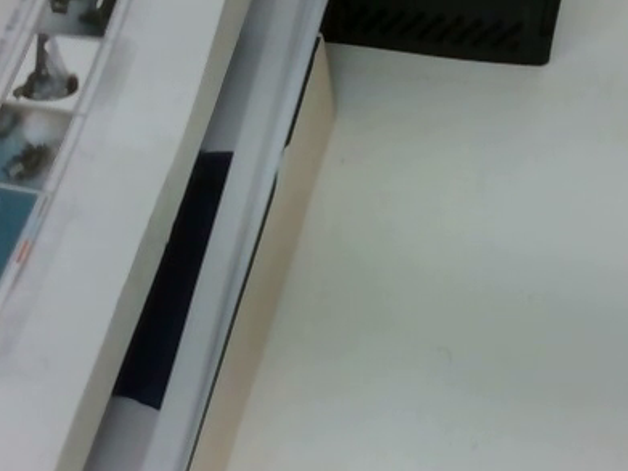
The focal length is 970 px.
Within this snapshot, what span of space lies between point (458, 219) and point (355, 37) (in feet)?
0.279

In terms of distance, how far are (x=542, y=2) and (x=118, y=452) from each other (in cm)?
20.6

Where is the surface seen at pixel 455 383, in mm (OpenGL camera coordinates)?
(44, -46, -304)

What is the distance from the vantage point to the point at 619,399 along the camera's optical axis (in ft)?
0.977

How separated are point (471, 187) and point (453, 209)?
0.036 feet

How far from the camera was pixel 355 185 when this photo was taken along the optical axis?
344 millimetres

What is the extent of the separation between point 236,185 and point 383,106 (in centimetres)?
8.9

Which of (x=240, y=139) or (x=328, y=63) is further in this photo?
(x=328, y=63)

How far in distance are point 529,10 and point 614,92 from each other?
0.146 feet

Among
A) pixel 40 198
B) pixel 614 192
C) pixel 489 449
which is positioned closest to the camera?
pixel 40 198

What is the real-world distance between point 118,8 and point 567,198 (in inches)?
6.27

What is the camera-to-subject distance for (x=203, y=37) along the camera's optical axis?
278 mm

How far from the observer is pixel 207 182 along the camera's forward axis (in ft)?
0.958

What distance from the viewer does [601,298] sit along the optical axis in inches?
12.41

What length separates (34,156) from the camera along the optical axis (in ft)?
0.866

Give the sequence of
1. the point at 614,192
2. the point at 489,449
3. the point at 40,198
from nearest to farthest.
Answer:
the point at 40,198, the point at 489,449, the point at 614,192

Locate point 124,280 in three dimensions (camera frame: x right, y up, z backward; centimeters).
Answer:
(-4.8, -1.1, -24.4)

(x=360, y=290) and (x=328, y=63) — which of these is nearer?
(x=360, y=290)

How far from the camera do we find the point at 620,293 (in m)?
0.316

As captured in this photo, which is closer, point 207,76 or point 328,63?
point 207,76

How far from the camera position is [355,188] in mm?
343

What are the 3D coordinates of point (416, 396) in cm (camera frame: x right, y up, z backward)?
(3.2, -5.0, -30.3)

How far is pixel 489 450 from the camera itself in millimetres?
292
